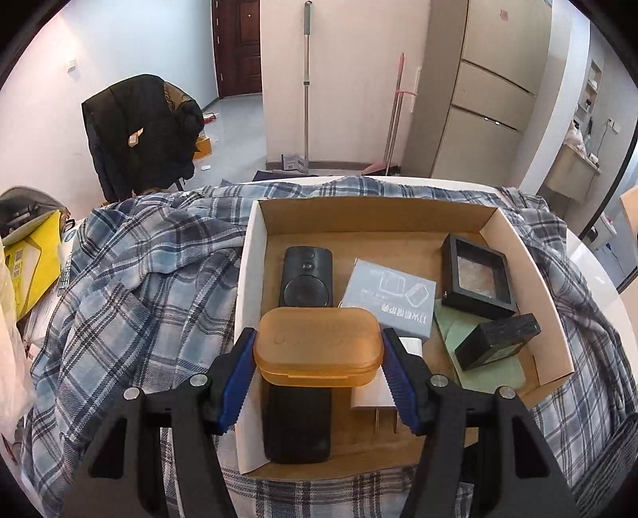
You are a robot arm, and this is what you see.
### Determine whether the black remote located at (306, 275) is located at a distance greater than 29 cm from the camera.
nope

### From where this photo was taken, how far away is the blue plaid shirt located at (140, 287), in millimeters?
163 mm

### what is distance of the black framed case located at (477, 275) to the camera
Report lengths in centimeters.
19.6 cm

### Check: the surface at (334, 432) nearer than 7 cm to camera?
nope

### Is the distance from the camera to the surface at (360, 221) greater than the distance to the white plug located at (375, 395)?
yep

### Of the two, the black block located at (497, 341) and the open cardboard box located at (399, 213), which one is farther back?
the open cardboard box

